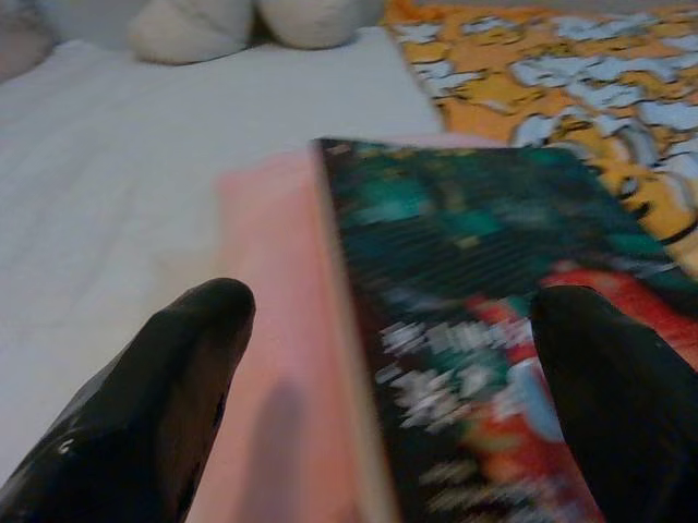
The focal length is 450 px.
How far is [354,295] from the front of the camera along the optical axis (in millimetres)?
145

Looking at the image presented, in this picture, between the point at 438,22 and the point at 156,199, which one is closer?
the point at 156,199

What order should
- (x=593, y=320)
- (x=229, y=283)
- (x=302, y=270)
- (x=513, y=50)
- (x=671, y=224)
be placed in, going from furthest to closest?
1. (x=513, y=50)
2. (x=671, y=224)
3. (x=302, y=270)
4. (x=229, y=283)
5. (x=593, y=320)

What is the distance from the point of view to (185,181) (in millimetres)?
520

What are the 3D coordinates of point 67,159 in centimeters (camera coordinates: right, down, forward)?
(-37.7, -13.6, 58.1)

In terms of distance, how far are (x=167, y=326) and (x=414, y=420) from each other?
0.231 ft

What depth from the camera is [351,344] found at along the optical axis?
5.21 inches

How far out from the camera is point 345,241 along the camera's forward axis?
0.16 m

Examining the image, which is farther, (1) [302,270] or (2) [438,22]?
(2) [438,22]

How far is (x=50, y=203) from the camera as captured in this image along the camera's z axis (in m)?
0.49

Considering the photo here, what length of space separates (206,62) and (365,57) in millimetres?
323

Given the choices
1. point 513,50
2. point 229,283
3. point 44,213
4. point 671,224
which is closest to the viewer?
point 229,283

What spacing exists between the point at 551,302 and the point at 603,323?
1.6 centimetres

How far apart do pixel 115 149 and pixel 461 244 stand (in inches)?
22.74

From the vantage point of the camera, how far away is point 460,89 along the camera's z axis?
659 mm

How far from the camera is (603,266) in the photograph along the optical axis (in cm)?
17.1

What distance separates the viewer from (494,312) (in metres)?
0.15

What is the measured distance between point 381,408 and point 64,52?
4.103ft

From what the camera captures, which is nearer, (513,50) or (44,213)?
(44,213)

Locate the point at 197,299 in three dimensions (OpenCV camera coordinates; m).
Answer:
(-0.031, 0.008, 0.088)

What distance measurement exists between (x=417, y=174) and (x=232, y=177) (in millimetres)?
166

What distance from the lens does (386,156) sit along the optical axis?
0.693 ft

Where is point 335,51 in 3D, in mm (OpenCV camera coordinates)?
(-31, -430, 896)
